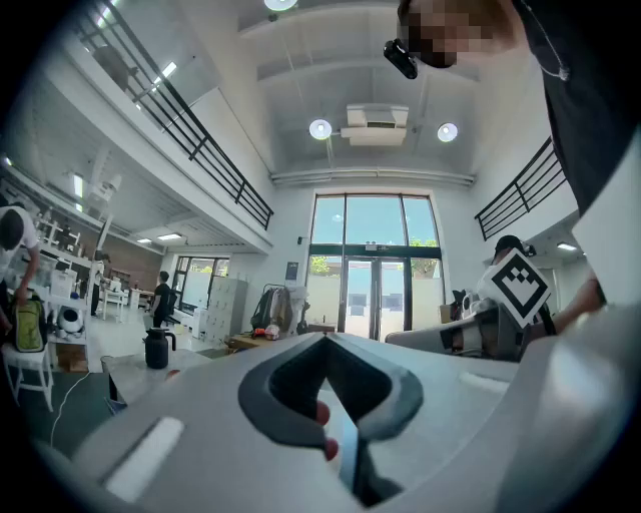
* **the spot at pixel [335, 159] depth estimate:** 160.7 inches.
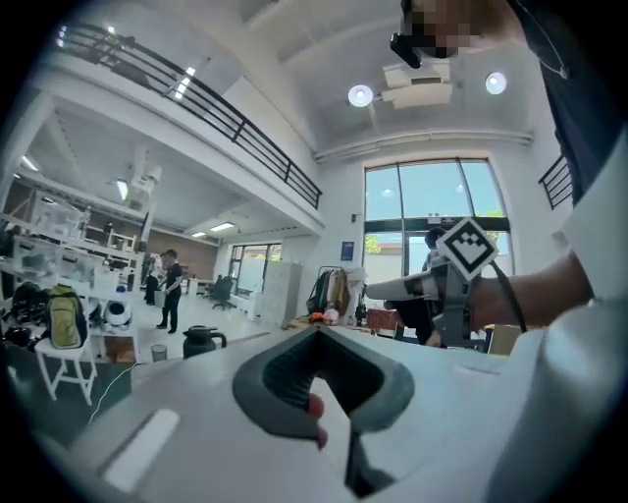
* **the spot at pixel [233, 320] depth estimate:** 139.3 inches.
